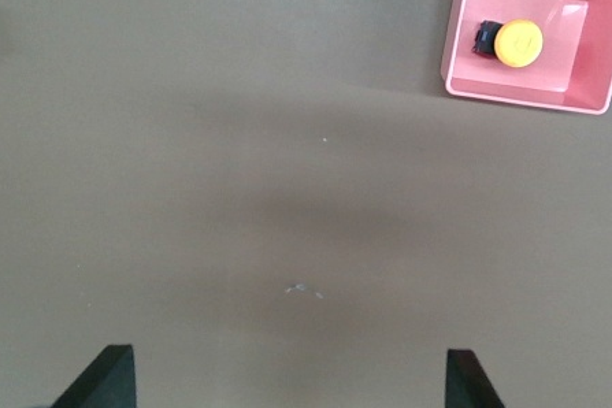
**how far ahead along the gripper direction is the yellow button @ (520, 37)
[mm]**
282 mm

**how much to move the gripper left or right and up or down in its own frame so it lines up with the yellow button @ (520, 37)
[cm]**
right 16.8 cm and up 13.5 cm

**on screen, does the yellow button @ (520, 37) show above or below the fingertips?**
above

